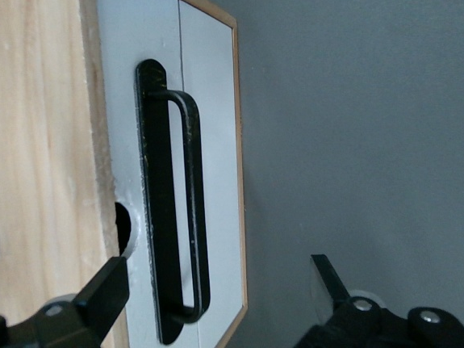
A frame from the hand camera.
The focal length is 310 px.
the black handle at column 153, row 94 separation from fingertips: 12 cm
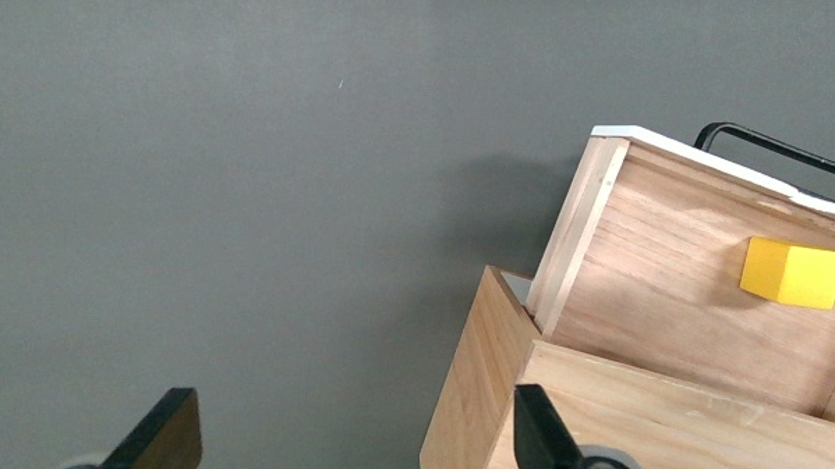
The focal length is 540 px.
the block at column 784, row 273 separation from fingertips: 44 cm
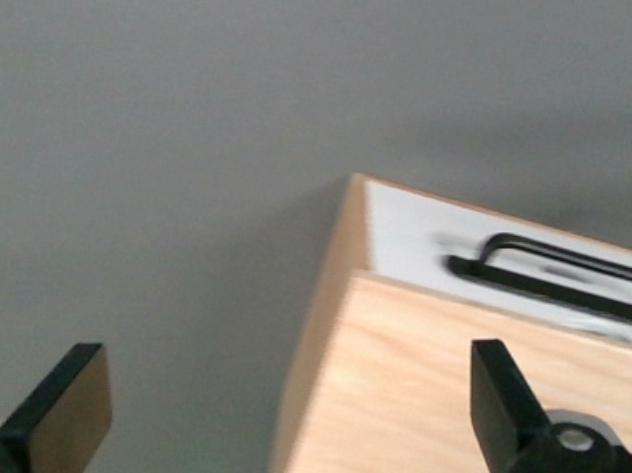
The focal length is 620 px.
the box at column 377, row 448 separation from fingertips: 28 cm
